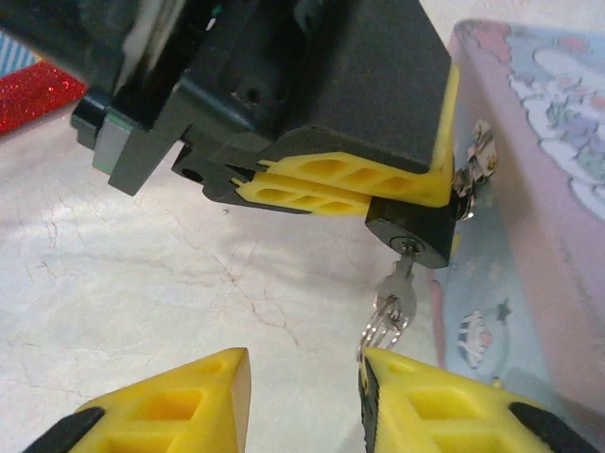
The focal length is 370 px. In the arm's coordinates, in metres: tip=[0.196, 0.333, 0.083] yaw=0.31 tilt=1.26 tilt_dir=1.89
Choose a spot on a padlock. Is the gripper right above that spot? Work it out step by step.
Padlock: at (411, 238)
Where the gripper would land: (310, 445)
Gap right in the image ~ 0.031 m
Gap up in the image ~ 0.035 m
Image right, in the arm's axes = (cos(yaw), sin(yaw)) = (cos(0.31), sin(0.31)) = (0.952, 0.305)
Image up, in the arm's axes = (-sin(yaw), cos(yaw)) = (-0.305, 0.952)
Move = gap right * image right + gap up * image up = 0.031 * (0.952, 0.305) + 0.035 * (-0.305, 0.952) = (0.019, 0.043) m
New position = tip + move = (0.196, 0.333) + (0.019, 0.043) = (0.215, 0.376) m
Length of the move = sqrt(0.019**2 + 0.043**2) = 0.047 m
Lined up (within 0.02 m)? 0.047 >= 0.02, so no
